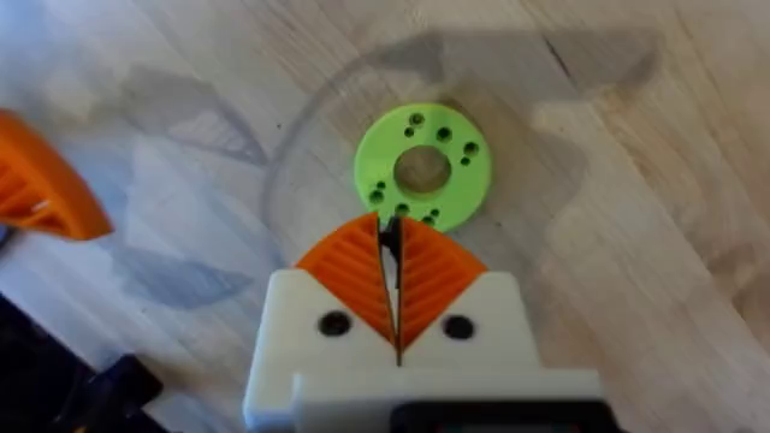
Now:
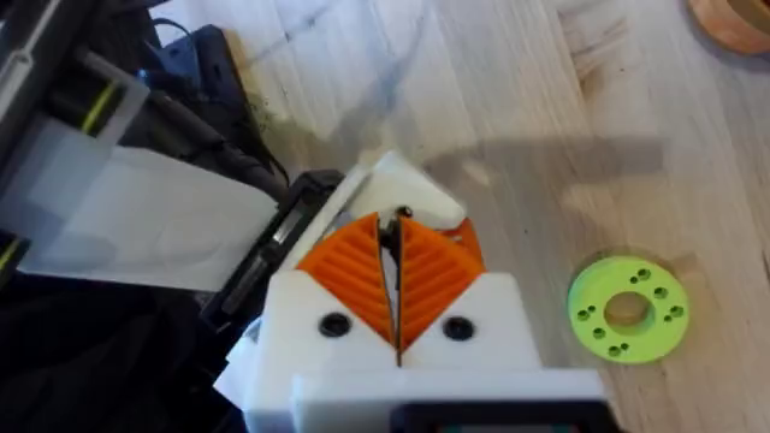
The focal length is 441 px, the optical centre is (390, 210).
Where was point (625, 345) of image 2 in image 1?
[435, 211]
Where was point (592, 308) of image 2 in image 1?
[384, 185]
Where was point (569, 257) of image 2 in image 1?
[341, 135]
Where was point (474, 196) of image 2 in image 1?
[202, 106]
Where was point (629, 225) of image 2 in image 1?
[387, 66]
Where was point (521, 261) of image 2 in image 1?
[292, 162]
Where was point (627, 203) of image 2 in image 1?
[372, 40]
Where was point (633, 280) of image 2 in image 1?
[412, 132]
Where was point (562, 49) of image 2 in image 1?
out of view
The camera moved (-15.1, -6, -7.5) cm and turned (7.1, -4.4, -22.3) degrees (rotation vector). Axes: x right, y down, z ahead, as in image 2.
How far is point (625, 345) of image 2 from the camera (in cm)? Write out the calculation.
Match in image 1: (435, 211)
Lens distortion: small
Corrected for the turn = (435, 211) rotated by (-7.1, 4.4, 22.3) degrees = (455, 289)
Disparity in x = 455 - 625 = -170 px
Pixels from centre = 455 - 390 = 65 px
Depth = (focal length × move right - pixels from centre × move ahead) / disparity = (441 × (-15.1) - 65 × (-7.5)) / (-170) = (-6659.1 - (-487.5)) / (-170) = -6171.6 / (-170) = 36.3 cm
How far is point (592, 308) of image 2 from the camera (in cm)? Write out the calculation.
Match in image 1: (384, 185)
Lens distortion: small
Corrected for the turn = (384, 185) rotated by (-7.1, 4.4, 22.3) degrees = (417, 245)
Disparity in x = 417 - 592 = -175 px
Pixels from centre = 417 - 390 = 27 px
Depth = (focal length × move right - pixels from centre × move ahead) / disparity = (441 × (-15.1) - 27 × (-7.5)) / (-175) = (-6659.1 - (-202.5)) / (-175) = -6456.6 / (-175) = 36.9 cm
